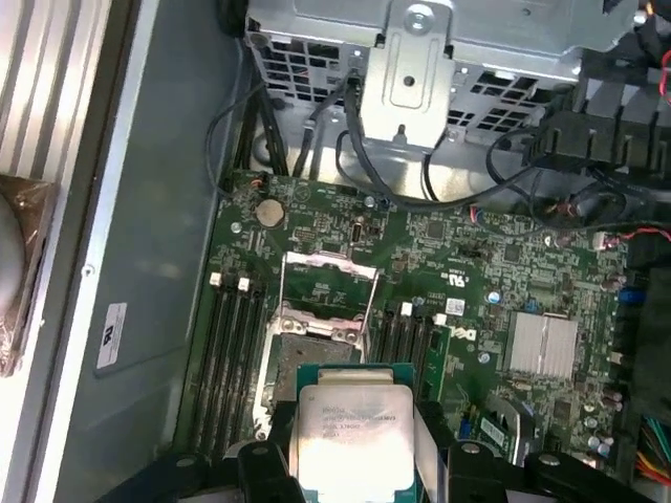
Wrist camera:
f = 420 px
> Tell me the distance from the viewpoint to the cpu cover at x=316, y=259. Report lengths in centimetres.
About 30.4cm
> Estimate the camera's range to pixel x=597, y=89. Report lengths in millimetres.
About 233mm
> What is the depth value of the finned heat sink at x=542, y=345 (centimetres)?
About 29.1cm
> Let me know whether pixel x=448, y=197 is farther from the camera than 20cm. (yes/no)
Yes
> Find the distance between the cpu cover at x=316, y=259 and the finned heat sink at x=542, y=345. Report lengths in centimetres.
About 17.1cm
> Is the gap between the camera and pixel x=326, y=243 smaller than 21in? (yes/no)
Yes
